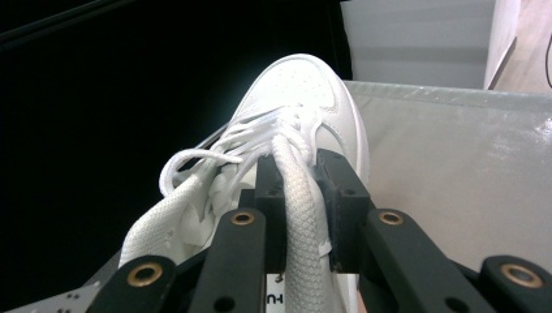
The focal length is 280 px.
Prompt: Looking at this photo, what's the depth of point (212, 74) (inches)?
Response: about 46.8 inches

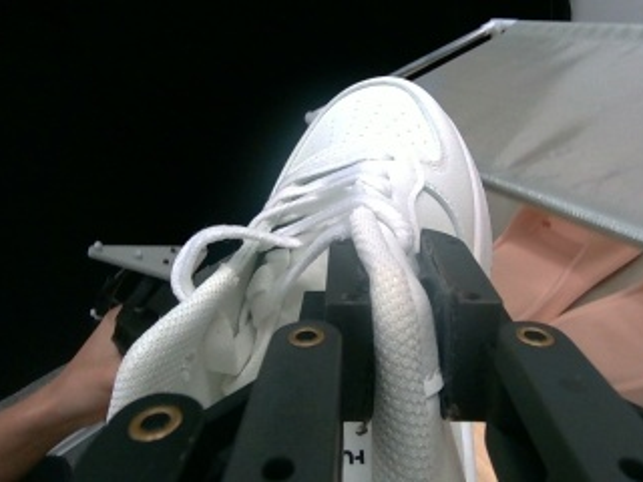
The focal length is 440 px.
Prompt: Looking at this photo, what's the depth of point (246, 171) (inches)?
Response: about 43.0 inches

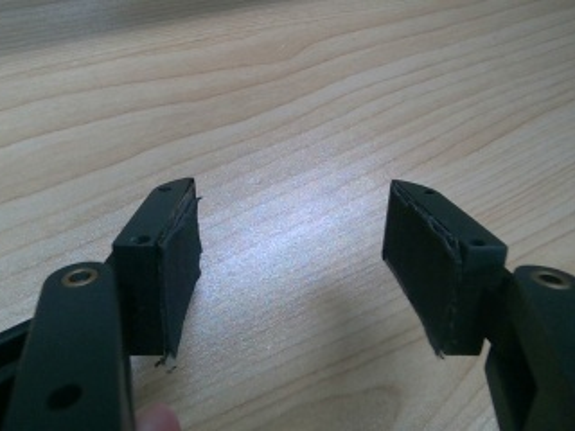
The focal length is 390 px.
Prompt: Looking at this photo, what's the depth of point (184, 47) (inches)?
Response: about 5.9 inches

